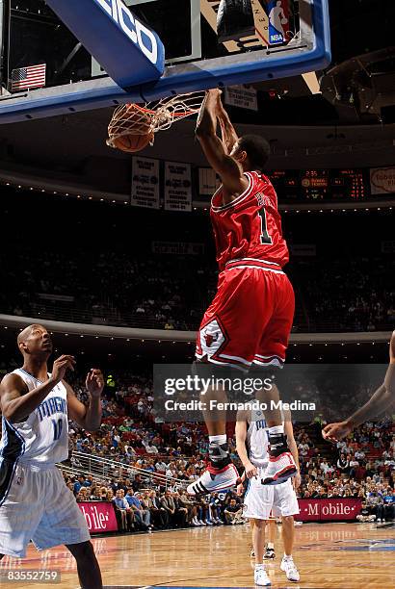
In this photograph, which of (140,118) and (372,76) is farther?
(372,76)

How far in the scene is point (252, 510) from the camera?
28.5ft

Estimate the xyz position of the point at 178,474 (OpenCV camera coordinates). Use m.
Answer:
(-0.49, 4.70, 19.88)

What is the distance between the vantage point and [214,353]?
446cm

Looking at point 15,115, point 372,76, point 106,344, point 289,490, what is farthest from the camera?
point 106,344

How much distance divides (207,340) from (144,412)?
21.3 m

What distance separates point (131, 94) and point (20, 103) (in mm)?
761

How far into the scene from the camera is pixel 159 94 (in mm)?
4820

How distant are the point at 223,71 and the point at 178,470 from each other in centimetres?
1680

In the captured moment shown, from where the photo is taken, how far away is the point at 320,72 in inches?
690

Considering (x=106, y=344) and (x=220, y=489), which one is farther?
(x=106, y=344)

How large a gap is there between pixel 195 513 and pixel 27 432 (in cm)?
1535

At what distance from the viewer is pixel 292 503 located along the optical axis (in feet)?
28.7

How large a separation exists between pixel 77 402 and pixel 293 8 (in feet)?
10.3

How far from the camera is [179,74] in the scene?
4.73 metres

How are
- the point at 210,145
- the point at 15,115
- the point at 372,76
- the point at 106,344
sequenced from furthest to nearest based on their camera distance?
the point at 106,344
the point at 372,76
the point at 15,115
the point at 210,145

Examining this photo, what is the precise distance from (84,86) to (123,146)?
533 millimetres

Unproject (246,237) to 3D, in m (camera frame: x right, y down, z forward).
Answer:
(0.29, -0.35, 4.63)

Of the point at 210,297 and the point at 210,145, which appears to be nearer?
the point at 210,145

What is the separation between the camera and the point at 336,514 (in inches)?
859

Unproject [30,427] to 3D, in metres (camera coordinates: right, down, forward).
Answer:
(-1.19, 0.95, 5.43)

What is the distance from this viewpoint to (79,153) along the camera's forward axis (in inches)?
1094

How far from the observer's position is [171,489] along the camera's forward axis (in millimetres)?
18938
